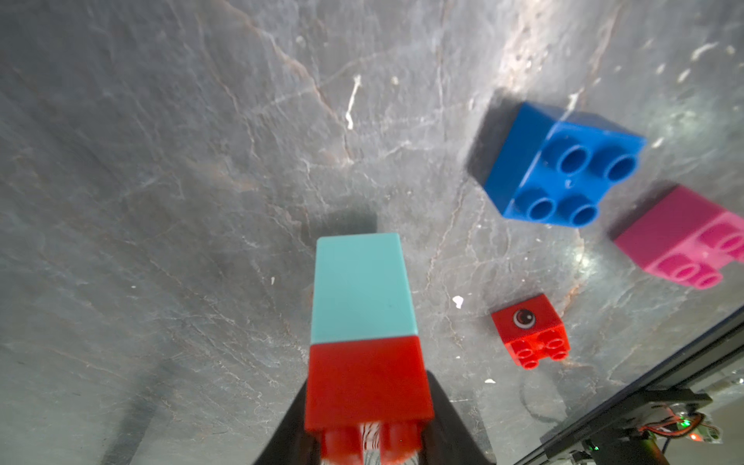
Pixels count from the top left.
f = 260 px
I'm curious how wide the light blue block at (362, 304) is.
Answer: 3.1cm, roughly.
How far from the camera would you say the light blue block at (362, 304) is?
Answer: It's about 8.1cm away.
